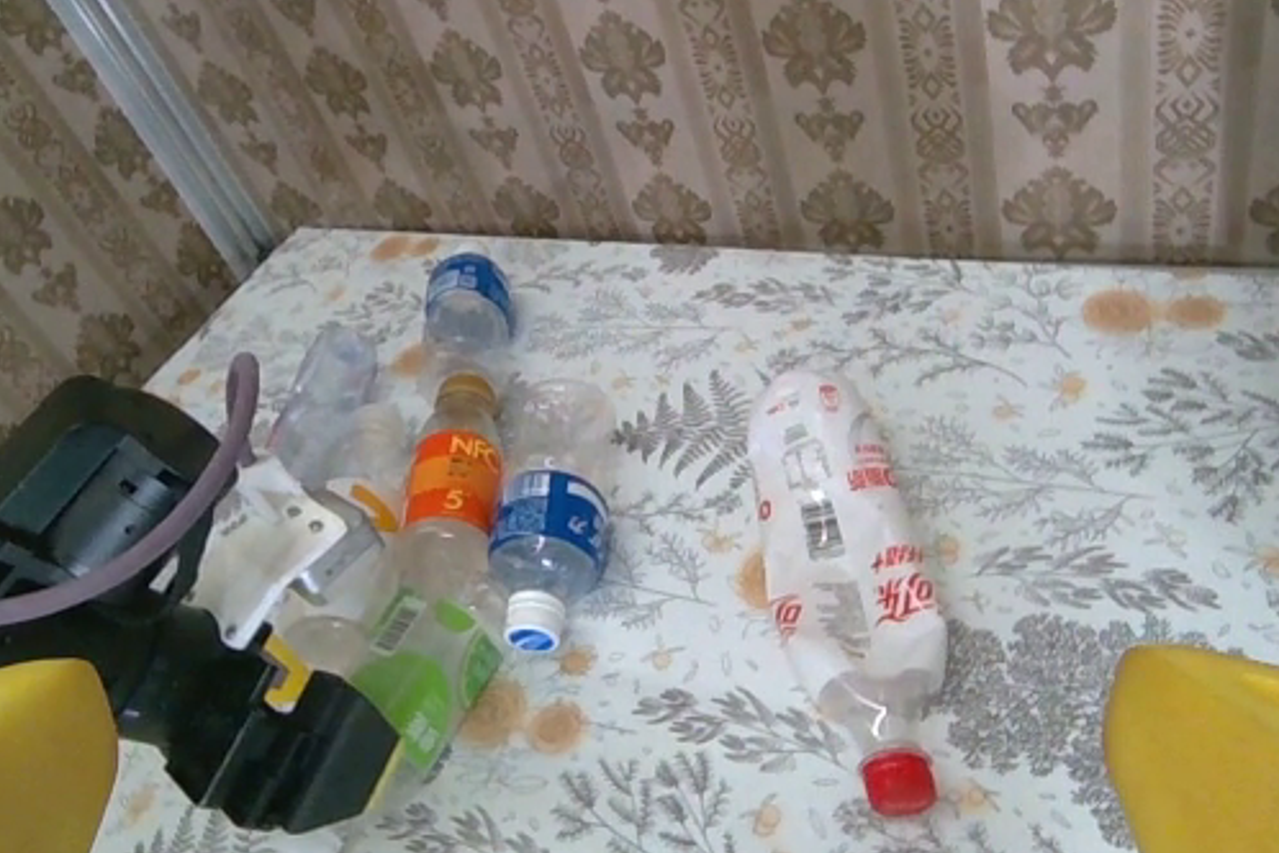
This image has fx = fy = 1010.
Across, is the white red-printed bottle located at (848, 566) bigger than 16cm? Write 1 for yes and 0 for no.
0
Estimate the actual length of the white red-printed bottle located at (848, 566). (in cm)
~23.2cm
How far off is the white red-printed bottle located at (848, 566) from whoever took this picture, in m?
~0.508m
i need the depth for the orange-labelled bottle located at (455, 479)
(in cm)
~59.7cm
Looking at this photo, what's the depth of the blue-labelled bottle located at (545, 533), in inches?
~21.4in
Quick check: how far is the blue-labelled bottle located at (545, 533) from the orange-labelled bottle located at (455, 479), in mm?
~80mm
